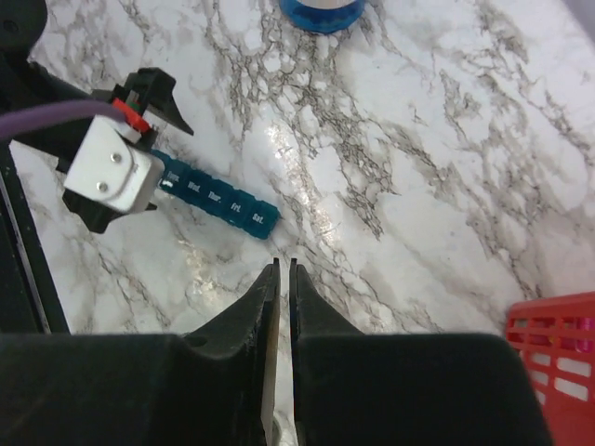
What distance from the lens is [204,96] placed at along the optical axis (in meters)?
0.461

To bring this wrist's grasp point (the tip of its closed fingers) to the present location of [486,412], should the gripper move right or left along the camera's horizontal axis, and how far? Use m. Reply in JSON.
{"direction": "right", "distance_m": 0.021}

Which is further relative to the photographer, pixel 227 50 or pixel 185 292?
pixel 227 50

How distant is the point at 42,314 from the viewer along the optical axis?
1.440 ft

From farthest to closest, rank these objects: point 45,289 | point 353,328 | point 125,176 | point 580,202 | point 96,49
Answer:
point 96,49
point 45,289
point 580,202
point 125,176
point 353,328

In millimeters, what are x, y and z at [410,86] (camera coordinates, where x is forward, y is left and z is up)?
(439, -133, 167)

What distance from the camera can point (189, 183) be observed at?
419 millimetres

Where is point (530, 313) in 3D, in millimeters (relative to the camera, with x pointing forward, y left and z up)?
(326, -208, -80)

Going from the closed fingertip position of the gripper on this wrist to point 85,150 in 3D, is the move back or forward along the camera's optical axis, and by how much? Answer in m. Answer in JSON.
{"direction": "forward", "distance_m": 0.071}

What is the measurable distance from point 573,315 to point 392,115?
0.277 meters

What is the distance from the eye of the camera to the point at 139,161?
225 millimetres

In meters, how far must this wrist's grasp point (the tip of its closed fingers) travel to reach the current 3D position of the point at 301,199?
0.285

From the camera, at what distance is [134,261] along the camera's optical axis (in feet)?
1.429

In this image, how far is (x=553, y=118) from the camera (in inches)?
16.45

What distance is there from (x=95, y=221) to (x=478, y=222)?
37.8cm

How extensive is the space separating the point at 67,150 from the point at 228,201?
173 millimetres

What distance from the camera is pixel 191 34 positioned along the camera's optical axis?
477mm

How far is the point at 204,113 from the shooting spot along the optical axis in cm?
45.7

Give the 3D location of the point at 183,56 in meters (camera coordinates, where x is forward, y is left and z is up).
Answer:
(0.473, 0.152, 0.220)

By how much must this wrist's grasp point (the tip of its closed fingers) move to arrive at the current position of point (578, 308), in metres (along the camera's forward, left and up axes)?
(0.106, -0.203, -0.040)

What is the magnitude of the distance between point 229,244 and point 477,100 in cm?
33.9

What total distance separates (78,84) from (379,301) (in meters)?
0.476

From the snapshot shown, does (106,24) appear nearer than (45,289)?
No

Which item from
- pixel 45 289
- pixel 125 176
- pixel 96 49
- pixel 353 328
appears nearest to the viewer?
pixel 353 328

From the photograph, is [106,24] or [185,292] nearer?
[185,292]

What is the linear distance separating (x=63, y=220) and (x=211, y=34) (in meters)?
0.303

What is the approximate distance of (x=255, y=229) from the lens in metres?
0.404
